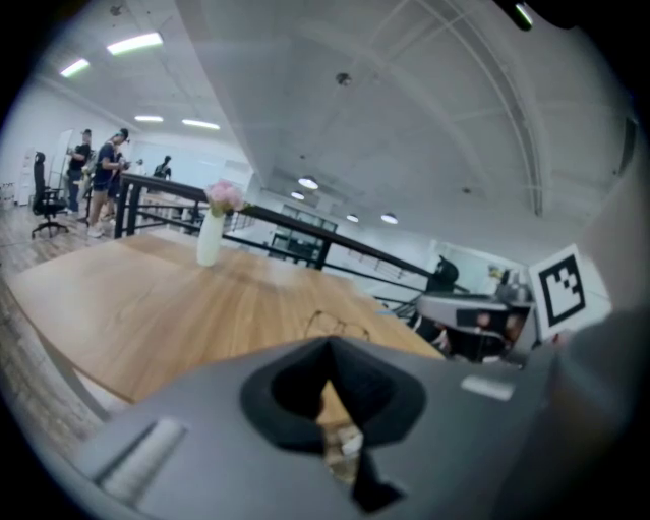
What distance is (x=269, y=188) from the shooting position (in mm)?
6339

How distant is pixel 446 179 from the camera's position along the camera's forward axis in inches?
122.42

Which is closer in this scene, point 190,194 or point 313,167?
point 190,194

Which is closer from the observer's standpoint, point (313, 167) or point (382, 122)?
point (382, 122)

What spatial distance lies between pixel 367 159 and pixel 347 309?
4.326 m

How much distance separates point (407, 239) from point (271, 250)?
20.342 ft

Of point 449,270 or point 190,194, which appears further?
point 449,270

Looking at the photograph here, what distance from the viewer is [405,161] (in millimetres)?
3177

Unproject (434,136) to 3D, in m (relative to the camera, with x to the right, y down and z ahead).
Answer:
(2.120, -2.391, 2.100)

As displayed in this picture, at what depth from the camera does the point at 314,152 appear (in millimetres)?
3816

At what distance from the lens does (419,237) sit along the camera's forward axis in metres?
5.471

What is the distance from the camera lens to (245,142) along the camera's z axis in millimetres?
2289

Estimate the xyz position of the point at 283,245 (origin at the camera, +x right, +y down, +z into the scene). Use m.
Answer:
(-1.950, -0.668, 7.015)

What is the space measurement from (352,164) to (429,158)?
2097 mm

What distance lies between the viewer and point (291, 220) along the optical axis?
2.984 feet

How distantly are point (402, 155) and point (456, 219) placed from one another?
312.8cm

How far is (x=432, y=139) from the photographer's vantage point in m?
2.198

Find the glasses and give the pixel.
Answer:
(337, 327)
